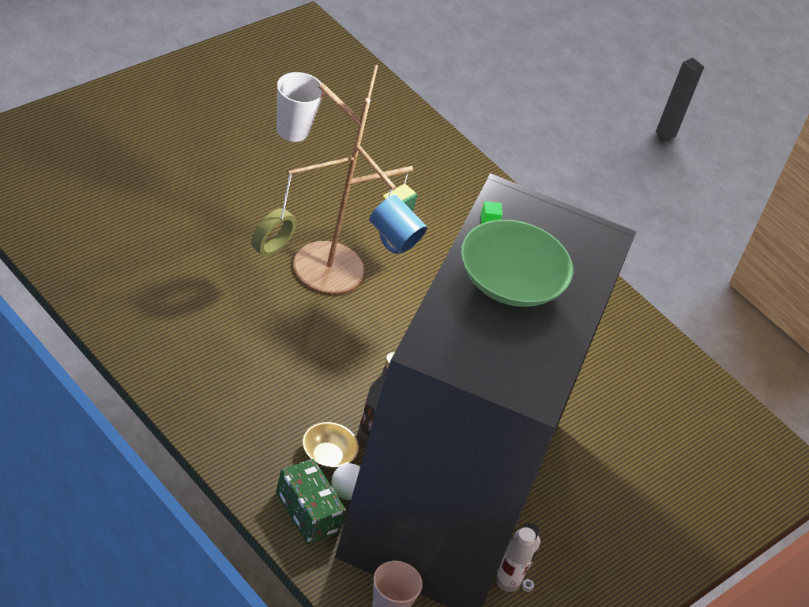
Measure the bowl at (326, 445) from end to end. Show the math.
Real size ≈ 9.5 cm
Edge pixels: (306, 454), (353, 435)
Size in pixels = sqrt((353 - 306)^2 + (454 - 435)^2) = 51 px
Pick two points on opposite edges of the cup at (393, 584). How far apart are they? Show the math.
Real size ≈ 8.6 cm
Edge pixels: (374, 584), (422, 584)
Size in pixels = 422 - 374 = 48 px
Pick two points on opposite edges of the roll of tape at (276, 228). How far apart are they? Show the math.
Real size ≈ 9.7 cm
Edge pixels: (256, 249), (292, 214)
Size in pixels = sqrt((292 - 256)^2 + (249 - 214)^2) = 50 px
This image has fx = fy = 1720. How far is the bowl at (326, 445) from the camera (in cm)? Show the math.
Depth = focal length * real size / size in pixels = 1720 * 9.5 / 51 = 320.4 cm
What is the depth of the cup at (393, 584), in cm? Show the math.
Depth = focal length * real size / size in pixels = 1720 * 8.6 / 48 = 308.2 cm
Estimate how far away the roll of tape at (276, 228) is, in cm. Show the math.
Depth = focal length * real size / size in pixels = 1720 * 9.7 / 50 = 333.7 cm
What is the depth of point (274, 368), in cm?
332.6
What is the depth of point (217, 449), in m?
3.165
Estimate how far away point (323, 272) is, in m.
3.511
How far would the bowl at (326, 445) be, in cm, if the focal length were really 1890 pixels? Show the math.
Depth = focal length * real size / size in pixels = 1890 * 9.5 / 51 = 352.1 cm
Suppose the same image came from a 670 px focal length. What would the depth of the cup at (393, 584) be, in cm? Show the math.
Depth = focal length * real size / size in pixels = 670 * 8.6 / 48 = 120.0 cm
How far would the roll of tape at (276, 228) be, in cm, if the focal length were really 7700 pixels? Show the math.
Depth = focal length * real size / size in pixels = 7700 * 9.7 / 50 = 1493.8 cm
